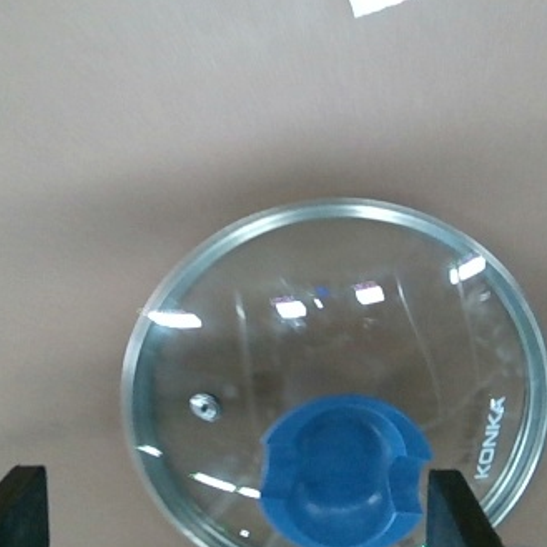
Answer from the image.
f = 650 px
The remaining forward travel before the fingers are even with the lid at (340,343) is 9.3cm.
The TCP must translate sideways to align with the lid at (340,343), by 3.3cm right.
Viewed through the wrist-mounted camera, the lid at (340,343) is displaced vertically from the gripper's boresight by 1.3cm up.
